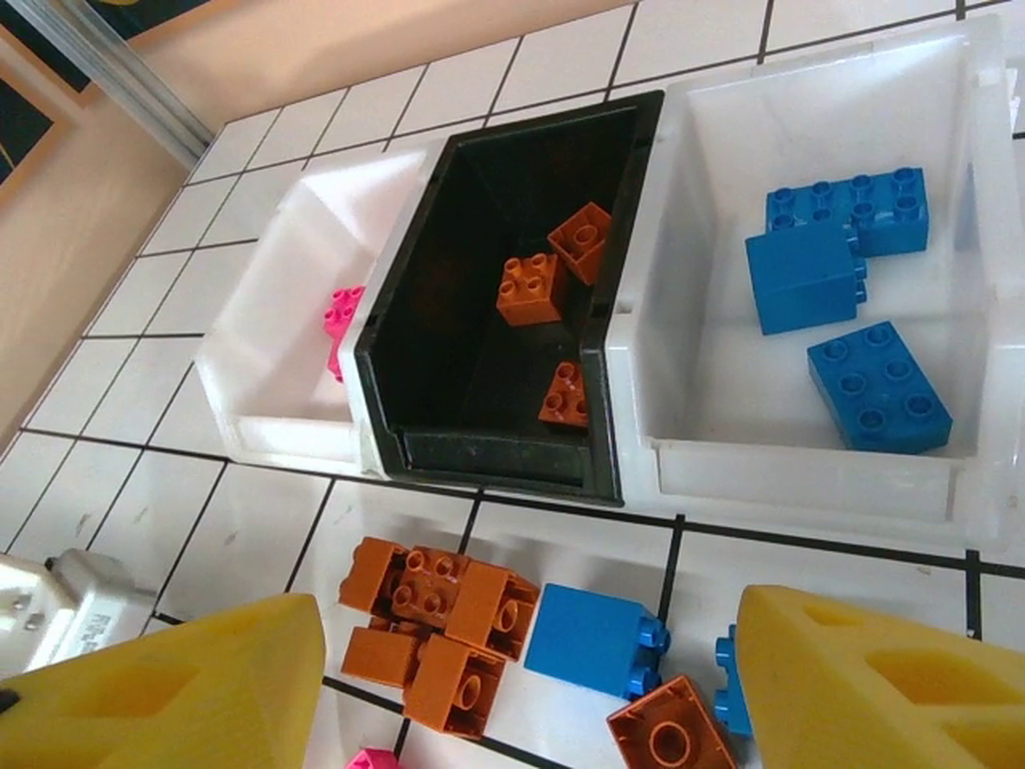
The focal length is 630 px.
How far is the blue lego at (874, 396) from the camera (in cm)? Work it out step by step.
Actual size: about 3.4 cm
Edge pixels: (834, 417), (922, 373)
Size in pixels = sqrt((922 - 834)^2 + (417 - 373)^2) = 98 px
Depth = focal length * actual size / size in pixels = 630 * 3.4 / 98 = 21.9 cm
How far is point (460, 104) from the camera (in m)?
0.514
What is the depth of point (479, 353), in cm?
35.4
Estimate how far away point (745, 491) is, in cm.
21.9
